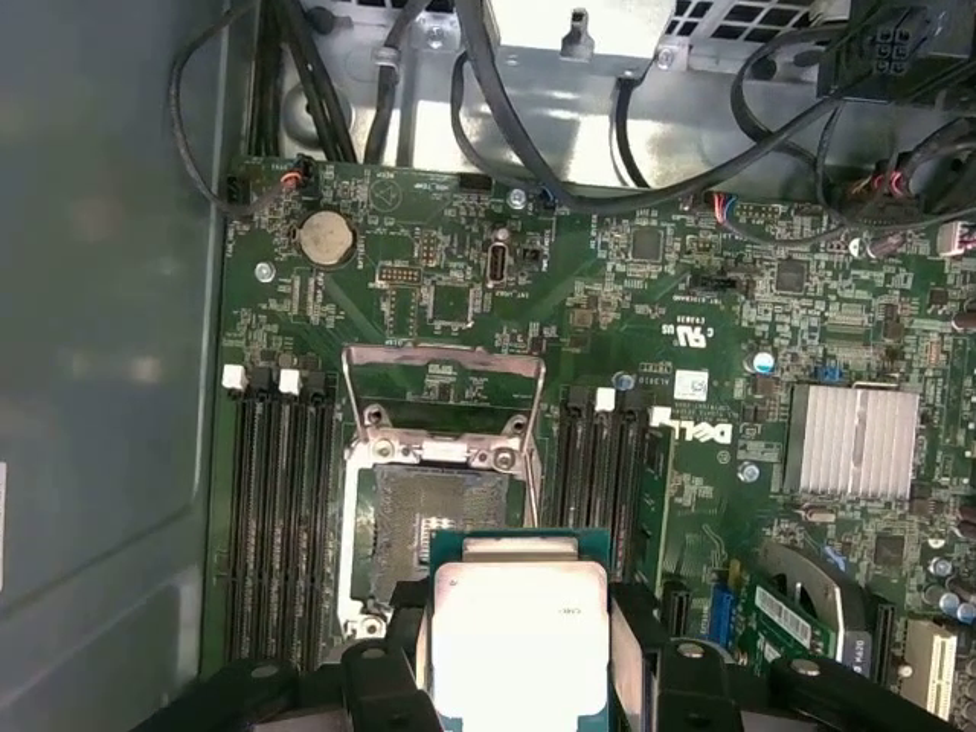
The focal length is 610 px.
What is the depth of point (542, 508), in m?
0.24
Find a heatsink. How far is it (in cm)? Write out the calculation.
Pixel: (851, 435)
Edge pixels: (790, 436), (913, 448)
Span in pixels = √((913 − 790)² + (448 − 436)²) = 124 px
Actual span ≈ 4.7 cm
Depth = focal length × actual span ÷ span in pixels = 610 × 4.7 ÷ 124 = 23.1 cm
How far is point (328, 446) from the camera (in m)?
0.24
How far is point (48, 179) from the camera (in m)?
0.14
